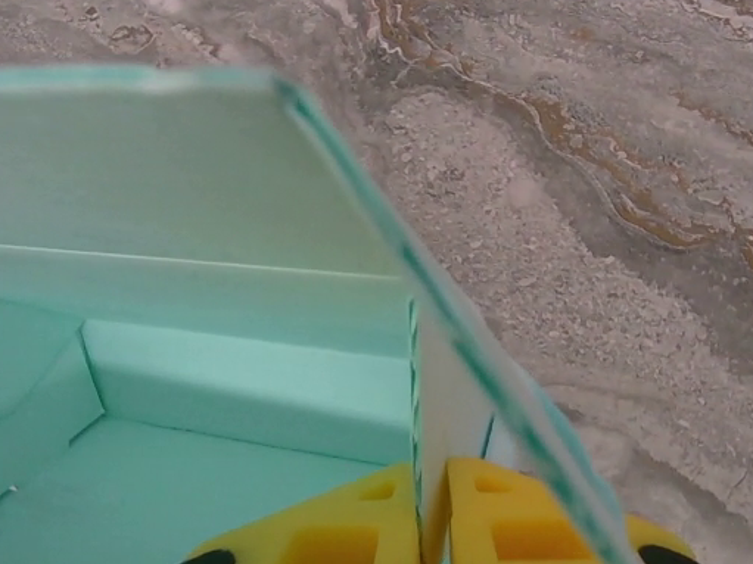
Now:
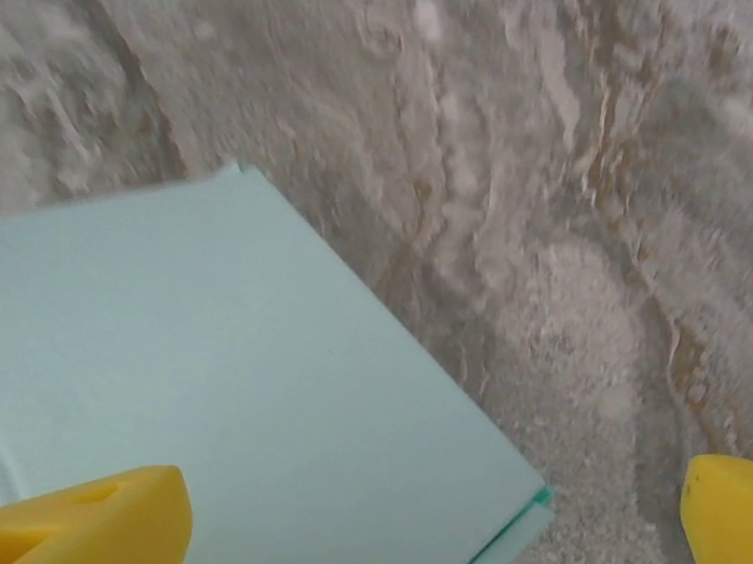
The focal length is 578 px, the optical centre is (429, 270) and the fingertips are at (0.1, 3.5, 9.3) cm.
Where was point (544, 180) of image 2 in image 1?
[350, 63]
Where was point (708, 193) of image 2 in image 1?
out of view
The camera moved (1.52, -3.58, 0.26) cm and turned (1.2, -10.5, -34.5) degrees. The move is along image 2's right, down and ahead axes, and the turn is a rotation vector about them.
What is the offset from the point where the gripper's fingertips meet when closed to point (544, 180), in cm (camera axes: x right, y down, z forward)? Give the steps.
Same point in image 1: (350, 63)
Lens distortion: small
With the camera's turn undone = (350, 63) rotated by (-1.2, 10.5, 34.5) degrees = (578, 96)
Disparity in y = 96 - 180 = -84 px
Pixels from centre = 96 - 270 = -174 px
Depth = (focal length * move down - pixels from centre * move ahead) / disparity = (578 * (-3.58) - (-174) * 0.26) / (-84) = (-2069.24 - (-45.24)) / (-84) = -2024 / (-84) = 24.1 cm
Right of the camera = (x - centre x) * depth / focal length = (544 - 429) * 24.1 / 578 = 4.8 cm
Down from the camera = (y - centre y) * depth / focal length = (180 - 270) * 24.1 / 578 = -3.8 cm
Offset = (right, down, depth) - fingertips = (4.8, -3.8, 24.1) - (0.1, 3.5, 9.3) = (4.7, -7.3, 14.8) cm
Between the fingers? no
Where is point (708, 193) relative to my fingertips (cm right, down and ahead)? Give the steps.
Same point in image 1: out of view, so can't triangulate
Depth ≈ 23.1 cm
Right of the camera = (x - centre x) * depth / focal length = (708 - 429) * 23.1 / 578 = 11.2 cm
Down from the camera = (y - centre y) * depth / focal length = (193 - 270) * 23.1 / 578 = -3.1 cm
Offset = (right, down, depth) - fingertips = (11.2, -3.1, 23.1) - (0.1, 3.5, 9.3) = (11.1, -6.6, 13.8) cm
Between the fingers? no
